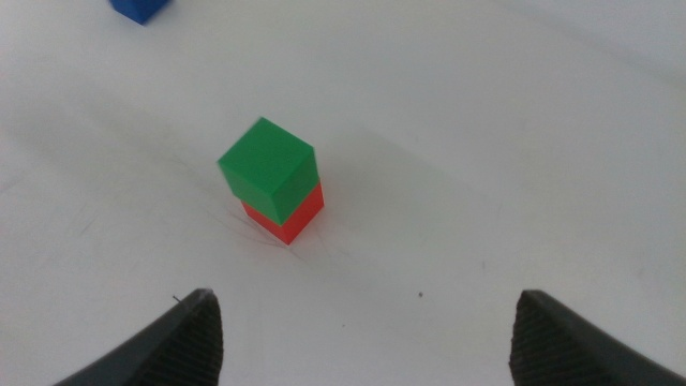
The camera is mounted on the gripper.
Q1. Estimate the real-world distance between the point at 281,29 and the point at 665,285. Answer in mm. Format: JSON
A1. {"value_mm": 460}

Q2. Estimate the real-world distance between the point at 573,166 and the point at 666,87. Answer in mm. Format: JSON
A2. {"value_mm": 152}

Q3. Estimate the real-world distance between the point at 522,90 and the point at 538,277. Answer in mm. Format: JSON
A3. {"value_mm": 207}

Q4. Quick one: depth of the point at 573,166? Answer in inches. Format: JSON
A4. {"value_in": 18.6}

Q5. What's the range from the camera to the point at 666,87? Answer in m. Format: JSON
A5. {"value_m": 0.515}

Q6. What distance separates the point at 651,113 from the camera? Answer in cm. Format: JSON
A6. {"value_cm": 50.1}

